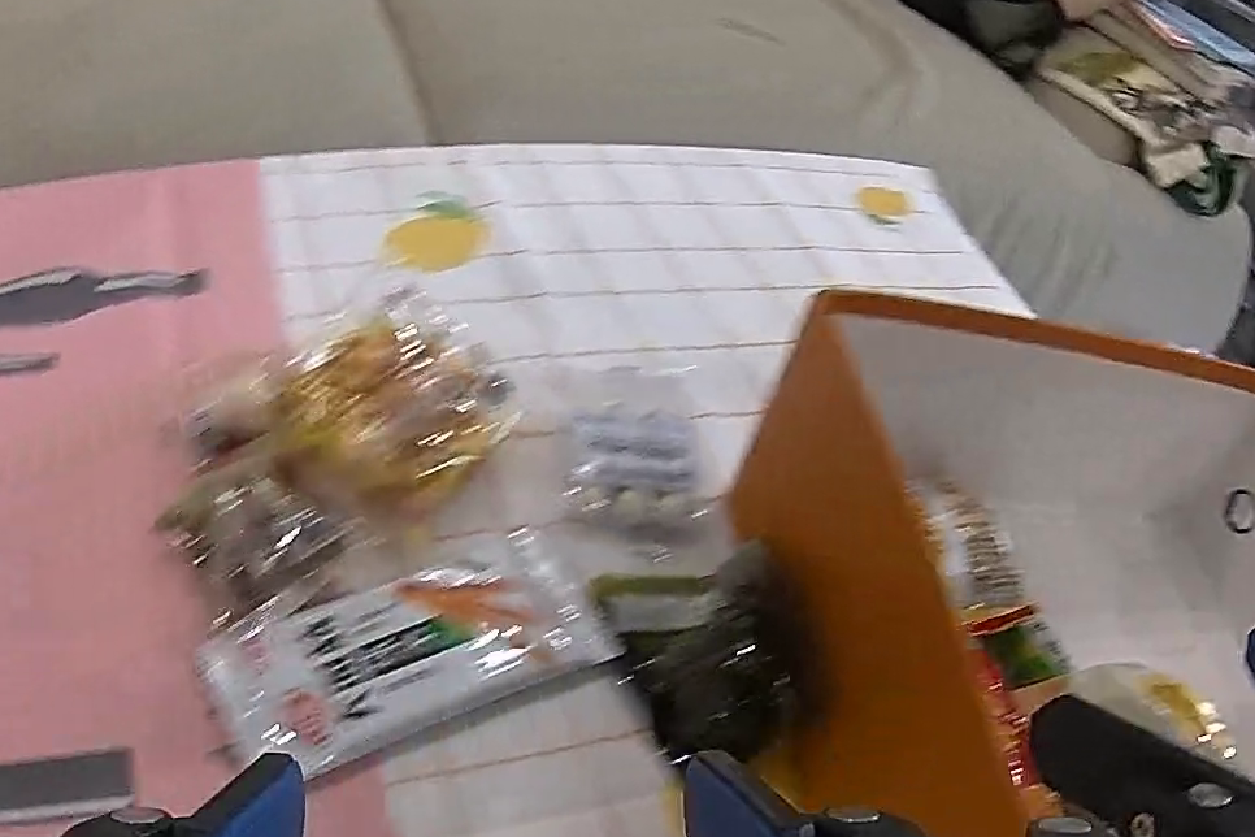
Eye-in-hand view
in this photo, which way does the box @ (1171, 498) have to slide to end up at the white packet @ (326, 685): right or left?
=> left
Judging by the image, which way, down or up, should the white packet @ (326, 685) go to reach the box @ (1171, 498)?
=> up
